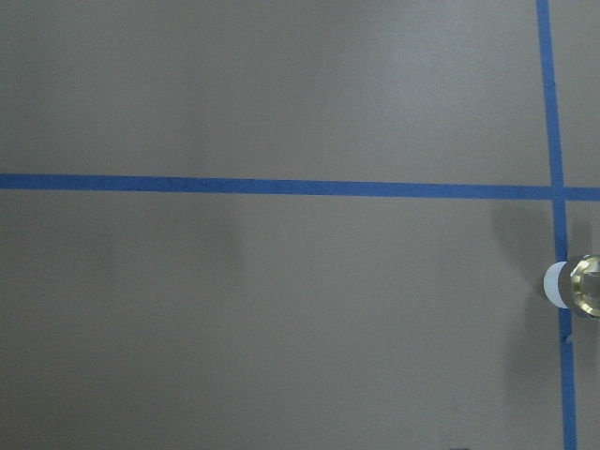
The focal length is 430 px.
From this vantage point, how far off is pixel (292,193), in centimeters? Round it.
The camera is 30 cm from pixel (292,193).
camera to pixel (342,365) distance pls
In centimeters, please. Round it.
29 cm or so.
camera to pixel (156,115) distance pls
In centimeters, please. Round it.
That's 30 cm.
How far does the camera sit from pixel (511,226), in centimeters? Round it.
Roughly 31 cm from the viewpoint.
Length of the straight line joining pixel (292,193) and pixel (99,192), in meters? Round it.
Best guess: 0.13 m.
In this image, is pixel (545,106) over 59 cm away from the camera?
No.
